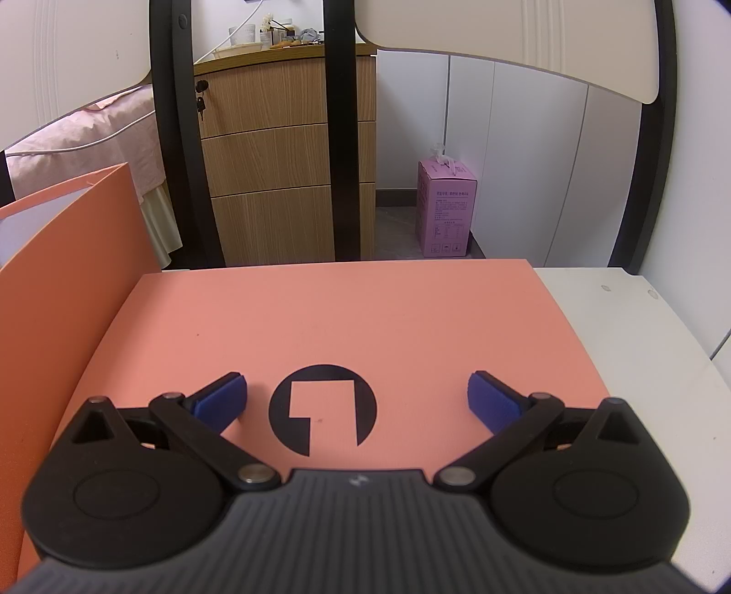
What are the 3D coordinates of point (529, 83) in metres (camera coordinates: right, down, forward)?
(0.341, -0.414, 0.504)

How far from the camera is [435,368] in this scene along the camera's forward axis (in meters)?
0.169

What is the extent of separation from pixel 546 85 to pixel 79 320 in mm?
707

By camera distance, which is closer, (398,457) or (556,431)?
(556,431)

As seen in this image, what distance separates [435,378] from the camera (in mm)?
164

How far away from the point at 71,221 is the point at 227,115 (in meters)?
0.574

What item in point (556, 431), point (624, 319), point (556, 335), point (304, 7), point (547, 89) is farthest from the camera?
point (304, 7)

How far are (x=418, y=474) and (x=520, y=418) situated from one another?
1.37 inches

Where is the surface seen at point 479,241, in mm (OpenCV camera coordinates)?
(348, -152, 893)

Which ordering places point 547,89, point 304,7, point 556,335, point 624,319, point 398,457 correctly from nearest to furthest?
point 398,457 → point 556,335 → point 624,319 → point 547,89 → point 304,7

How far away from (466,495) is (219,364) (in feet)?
0.484

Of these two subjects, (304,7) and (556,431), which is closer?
(556,431)

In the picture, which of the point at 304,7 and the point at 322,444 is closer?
the point at 322,444

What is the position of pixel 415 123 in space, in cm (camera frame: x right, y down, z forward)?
(21.8, -61.2, 108.1)

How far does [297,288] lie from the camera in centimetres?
22.2

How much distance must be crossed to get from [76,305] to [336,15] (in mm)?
260

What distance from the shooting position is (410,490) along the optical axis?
0.171 feet

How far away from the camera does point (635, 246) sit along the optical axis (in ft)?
0.923

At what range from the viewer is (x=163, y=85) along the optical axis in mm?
199

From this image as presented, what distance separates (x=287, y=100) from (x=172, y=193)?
18.98 inches

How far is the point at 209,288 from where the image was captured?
0.738 ft

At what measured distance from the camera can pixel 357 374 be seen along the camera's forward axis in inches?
6.56

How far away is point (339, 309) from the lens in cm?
20.5
